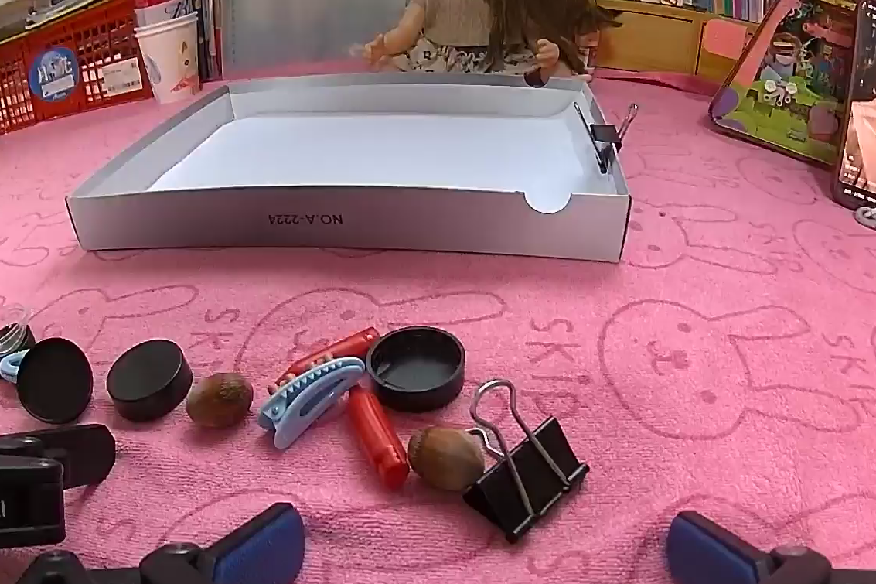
[request] In a y-up frame laid over the photo, is the y component of the offset vector from the black lid toward the black binder clip at (x=526, y=473) negative or positive?
[reply] negative
[request] If this image were projected onto a thin screen and watched from in front of the screen, would the black binder clip at (x=526, y=473) appear to the right or left of the blue clip at (x=309, y=401)?
[reply] right
